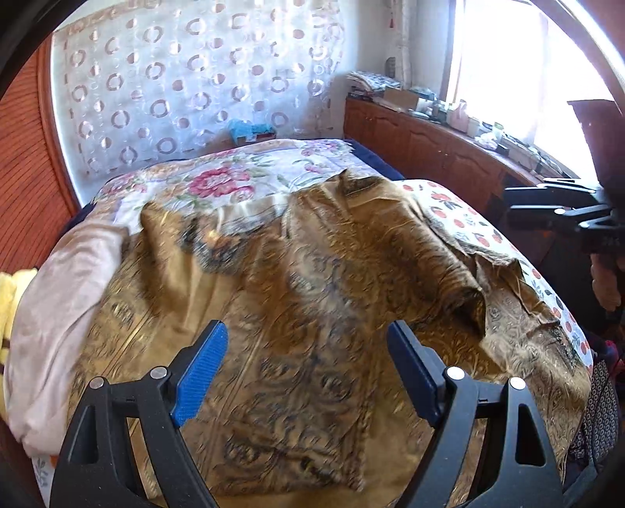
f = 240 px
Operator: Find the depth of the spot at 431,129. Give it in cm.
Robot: 121.1
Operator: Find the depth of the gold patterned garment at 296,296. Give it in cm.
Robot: 18.5
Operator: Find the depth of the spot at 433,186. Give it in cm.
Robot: 39.6
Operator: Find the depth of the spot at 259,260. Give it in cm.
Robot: 21.2
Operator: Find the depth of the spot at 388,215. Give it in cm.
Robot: 25.5
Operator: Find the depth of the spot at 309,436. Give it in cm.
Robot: 11.9
